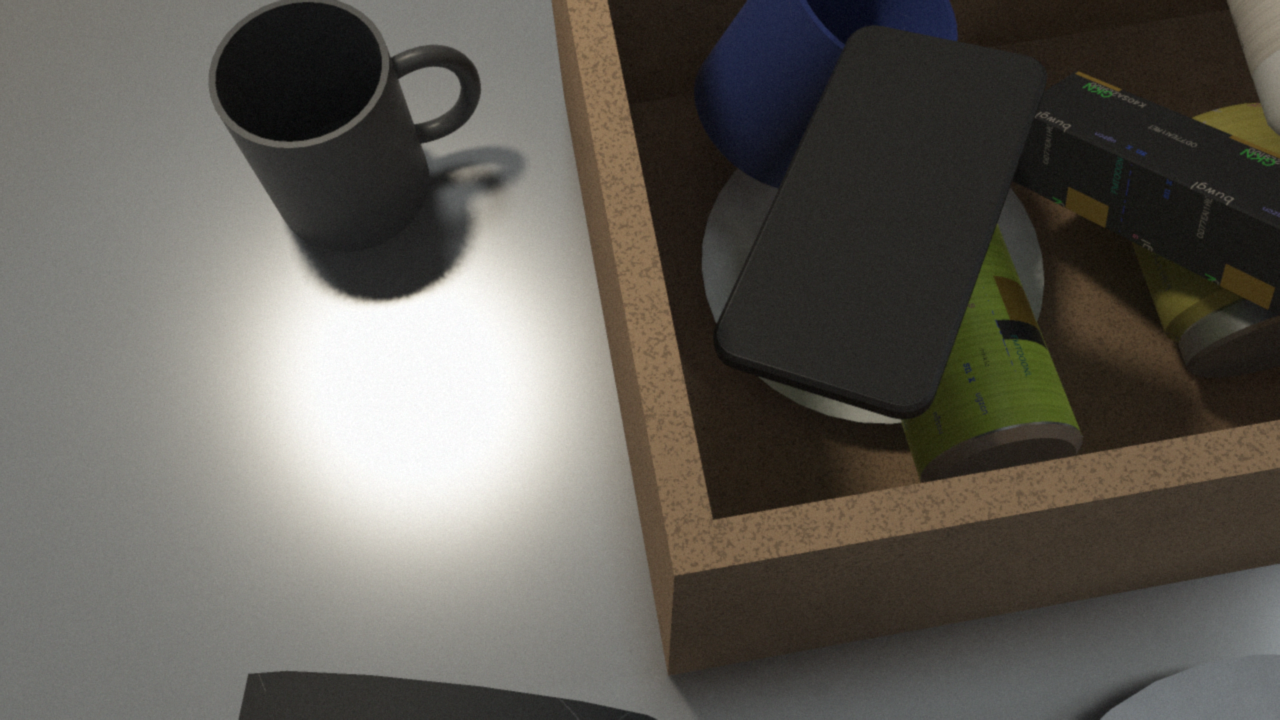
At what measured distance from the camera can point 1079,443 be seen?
0.468 m

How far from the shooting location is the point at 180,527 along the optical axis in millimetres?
533

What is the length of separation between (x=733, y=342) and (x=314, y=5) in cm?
27.5

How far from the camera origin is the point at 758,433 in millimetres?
543

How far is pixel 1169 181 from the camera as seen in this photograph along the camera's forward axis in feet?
1.534

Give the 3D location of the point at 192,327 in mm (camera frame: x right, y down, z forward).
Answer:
(-218, -16, 570)

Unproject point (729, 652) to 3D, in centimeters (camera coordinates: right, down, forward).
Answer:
(3.6, 11.7, 46.9)

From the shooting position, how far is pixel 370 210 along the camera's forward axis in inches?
21.86

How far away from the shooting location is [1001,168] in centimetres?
39.5

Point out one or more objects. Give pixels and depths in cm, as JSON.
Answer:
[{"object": "mug", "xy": [317, 92], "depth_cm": 58.2}]

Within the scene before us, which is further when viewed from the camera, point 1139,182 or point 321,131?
point 321,131

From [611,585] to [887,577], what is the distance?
0.601 feet

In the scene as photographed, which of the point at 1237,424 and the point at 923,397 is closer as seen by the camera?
the point at 923,397

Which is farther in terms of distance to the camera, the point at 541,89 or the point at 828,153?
the point at 541,89

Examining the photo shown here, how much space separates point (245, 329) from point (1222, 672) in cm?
46.3

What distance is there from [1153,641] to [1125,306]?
0.158m

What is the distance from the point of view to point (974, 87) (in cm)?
41.3

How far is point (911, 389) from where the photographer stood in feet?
1.179
